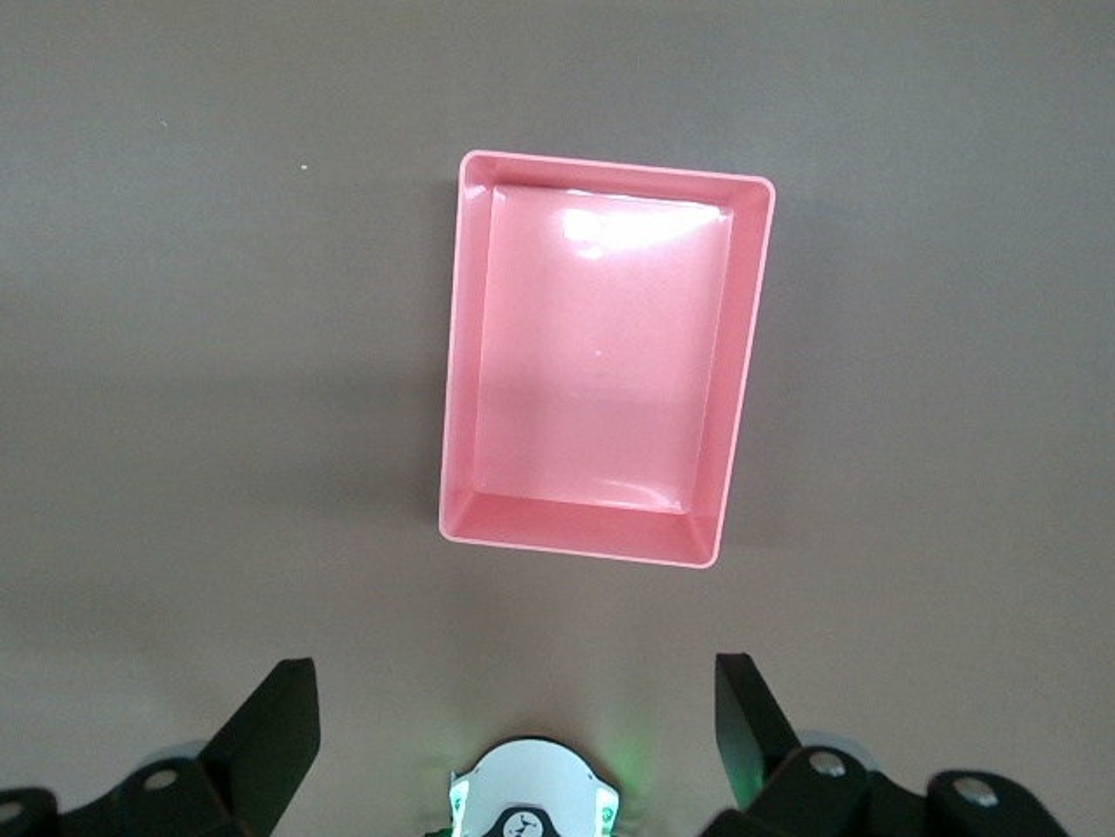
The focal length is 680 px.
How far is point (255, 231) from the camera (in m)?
0.634
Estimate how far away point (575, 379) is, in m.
0.650
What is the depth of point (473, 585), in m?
0.706
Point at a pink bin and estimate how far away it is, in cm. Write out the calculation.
Location: (605, 278)
Endpoints: (582, 552), (619, 163)
Size in the image = √((619 − 582)² + (552 − 163)²) = 391 px
Actual size ≈ 32.5 cm
Distance from the camera = focal length × actual size / size in the image = 680 × 32.5 / 391 = 56.5 cm
